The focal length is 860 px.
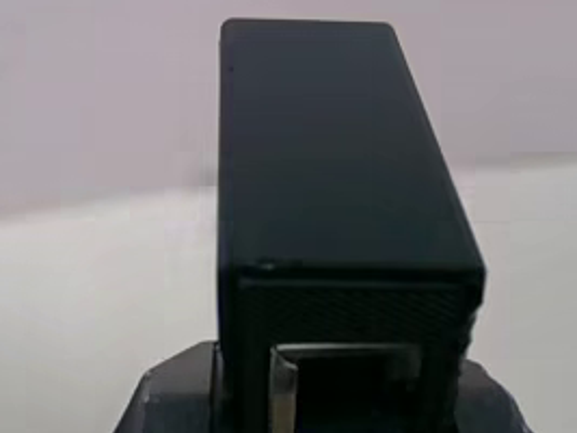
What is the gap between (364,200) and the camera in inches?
2.67

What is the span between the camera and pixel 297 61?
0.283 ft

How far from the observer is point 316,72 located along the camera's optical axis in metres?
0.084

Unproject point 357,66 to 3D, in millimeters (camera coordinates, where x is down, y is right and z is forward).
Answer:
(-14, 7, 86)

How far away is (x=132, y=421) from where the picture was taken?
73 mm

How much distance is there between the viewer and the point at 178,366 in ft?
0.267

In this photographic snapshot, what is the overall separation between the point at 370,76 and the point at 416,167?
0.052 feet

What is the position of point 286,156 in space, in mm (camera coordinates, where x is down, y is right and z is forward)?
(-5, 0, 72)

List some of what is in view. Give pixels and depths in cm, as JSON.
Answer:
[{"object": "small black box", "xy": [340, 239], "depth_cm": 6.4}]

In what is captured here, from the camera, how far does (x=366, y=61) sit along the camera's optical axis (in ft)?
0.285

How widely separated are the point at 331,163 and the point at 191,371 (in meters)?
0.025

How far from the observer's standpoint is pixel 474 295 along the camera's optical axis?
0.063m

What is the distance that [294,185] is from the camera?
69mm
